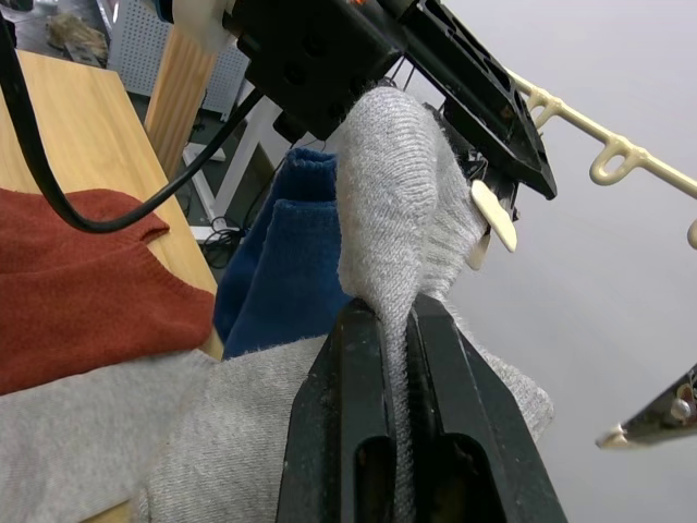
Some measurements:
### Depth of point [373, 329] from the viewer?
7.7 centimeters

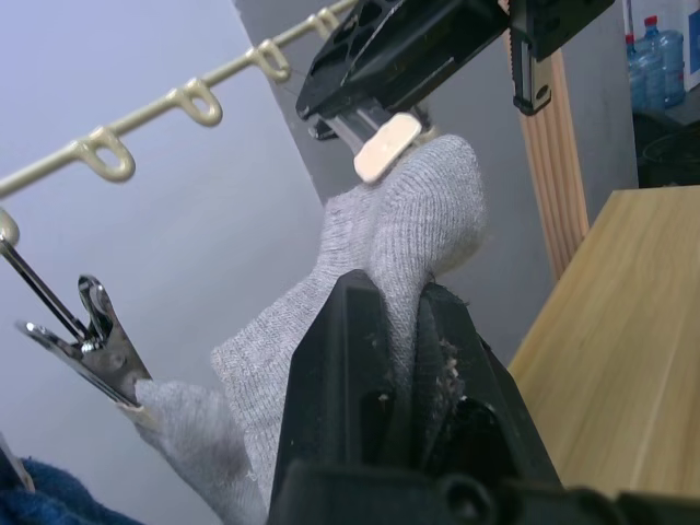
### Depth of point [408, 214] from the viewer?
9.0 centimeters

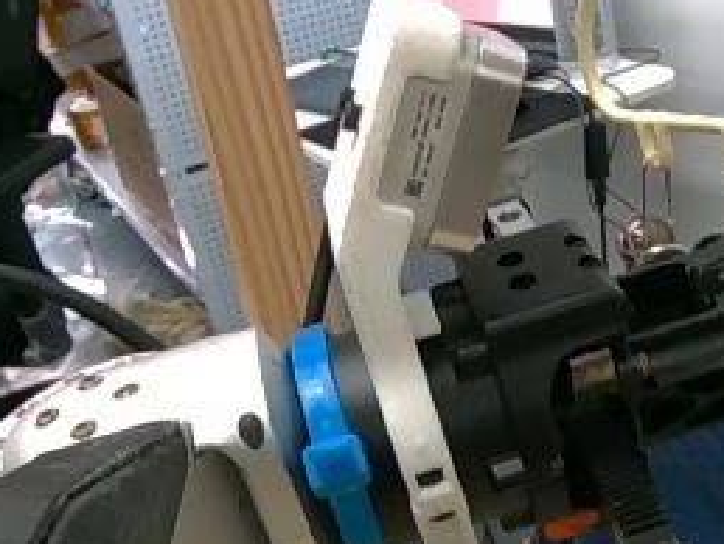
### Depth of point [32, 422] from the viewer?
22.4 centimeters

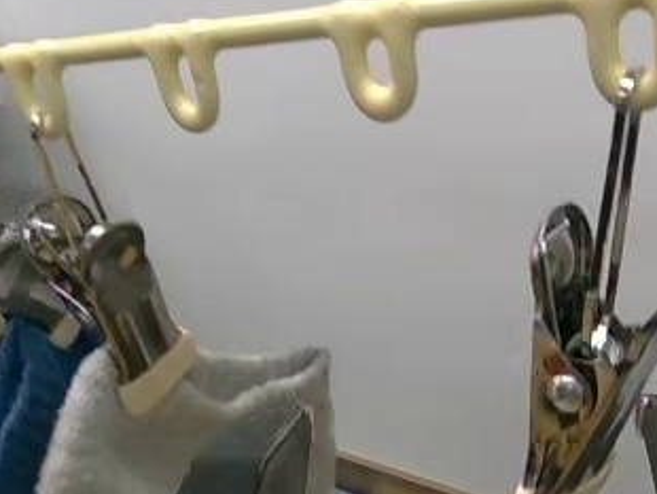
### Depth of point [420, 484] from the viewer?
114.1 centimeters

